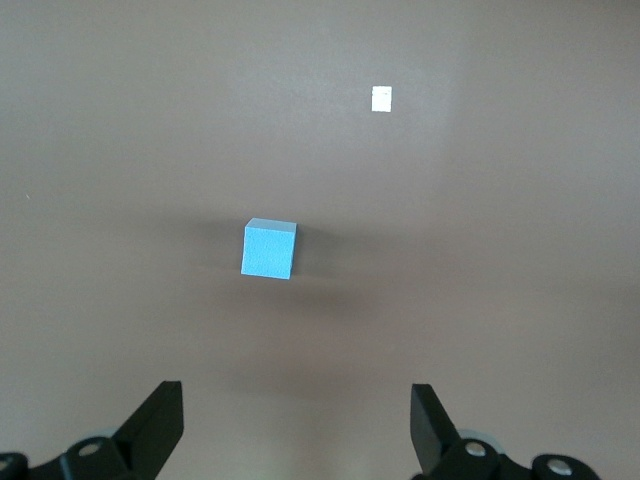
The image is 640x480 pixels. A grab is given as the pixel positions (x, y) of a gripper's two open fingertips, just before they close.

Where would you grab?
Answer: [[239, 242], [301, 251]]

